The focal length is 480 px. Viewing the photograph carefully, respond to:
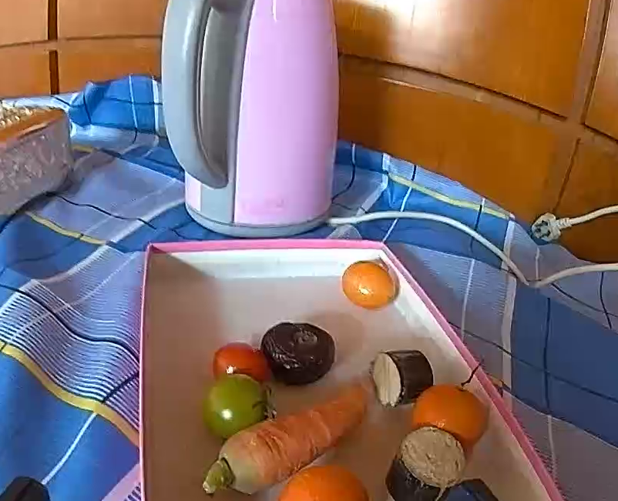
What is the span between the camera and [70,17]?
62.1 centimetres

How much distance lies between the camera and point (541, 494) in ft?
0.628

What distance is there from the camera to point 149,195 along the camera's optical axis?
1.553 ft

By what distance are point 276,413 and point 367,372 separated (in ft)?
0.261

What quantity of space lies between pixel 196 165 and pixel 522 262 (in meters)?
0.352

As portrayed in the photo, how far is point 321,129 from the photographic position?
1.324ft

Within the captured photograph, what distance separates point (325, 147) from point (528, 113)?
27.0 centimetres

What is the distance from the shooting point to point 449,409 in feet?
0.726

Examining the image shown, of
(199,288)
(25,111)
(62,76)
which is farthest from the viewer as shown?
(62,76)

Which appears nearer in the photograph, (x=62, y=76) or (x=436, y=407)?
(x=436, y=407)

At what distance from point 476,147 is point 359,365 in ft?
1.198

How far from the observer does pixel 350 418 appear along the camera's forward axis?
0.226 meters

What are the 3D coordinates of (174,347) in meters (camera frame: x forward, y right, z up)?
(0.272, -0.081, -0.058)

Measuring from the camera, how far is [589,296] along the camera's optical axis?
0.450 meters

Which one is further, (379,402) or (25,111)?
(25,111)

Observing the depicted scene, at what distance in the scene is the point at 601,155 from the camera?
487 millimetres

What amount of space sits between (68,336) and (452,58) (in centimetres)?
48.9

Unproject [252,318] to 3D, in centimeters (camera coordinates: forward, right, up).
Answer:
(31.1, -3.8, -4.6)

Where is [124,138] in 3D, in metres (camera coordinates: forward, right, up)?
(0.627, -0.254, 0.169)

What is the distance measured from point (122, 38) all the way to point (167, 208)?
35.5cm

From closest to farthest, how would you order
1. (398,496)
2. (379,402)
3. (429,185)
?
(398,496) < (379,402) < (429,185)

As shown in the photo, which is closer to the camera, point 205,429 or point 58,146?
point 205,429

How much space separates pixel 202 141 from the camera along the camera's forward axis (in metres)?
0.339
